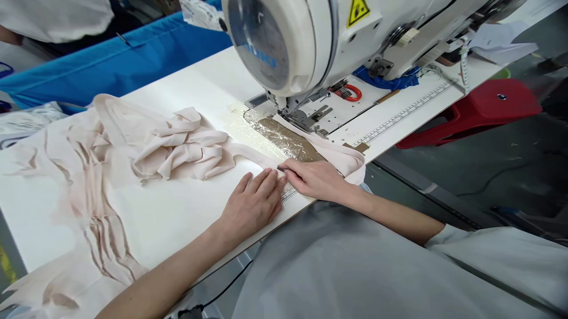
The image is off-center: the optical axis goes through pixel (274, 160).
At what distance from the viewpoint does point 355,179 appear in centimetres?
26.4

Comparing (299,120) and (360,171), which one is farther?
(299,120)

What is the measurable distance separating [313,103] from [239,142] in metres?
0.209

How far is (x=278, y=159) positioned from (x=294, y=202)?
0.382 ft

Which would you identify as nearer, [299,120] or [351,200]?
[351,200]

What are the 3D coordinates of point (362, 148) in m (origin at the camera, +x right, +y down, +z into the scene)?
(0.184, -0.033, 0.296)

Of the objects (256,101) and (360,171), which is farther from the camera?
(256,101)

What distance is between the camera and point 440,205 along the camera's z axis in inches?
37.66

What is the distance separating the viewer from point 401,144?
40.62 inches

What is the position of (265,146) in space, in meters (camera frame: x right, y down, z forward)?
(-0.020, -0.038, 0.303)

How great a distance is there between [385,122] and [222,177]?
387 millimetres

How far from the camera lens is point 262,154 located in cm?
29.6

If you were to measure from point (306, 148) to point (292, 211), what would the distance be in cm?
16.5

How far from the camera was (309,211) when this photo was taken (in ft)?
1.185

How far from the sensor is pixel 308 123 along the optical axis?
31.3 cm

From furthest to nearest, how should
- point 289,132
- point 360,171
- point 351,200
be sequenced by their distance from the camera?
point 289,132 → point 360,171 → point 351,200

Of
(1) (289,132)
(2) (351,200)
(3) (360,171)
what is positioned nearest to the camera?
(2) (351,200)

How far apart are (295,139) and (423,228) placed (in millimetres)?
281

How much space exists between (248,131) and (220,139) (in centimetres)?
6.6

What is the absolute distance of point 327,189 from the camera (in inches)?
8.26

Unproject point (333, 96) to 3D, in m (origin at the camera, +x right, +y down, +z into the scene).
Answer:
(0.137, -0.195, 0.328)

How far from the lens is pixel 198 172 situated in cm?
27.6

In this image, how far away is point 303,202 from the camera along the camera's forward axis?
0.267m
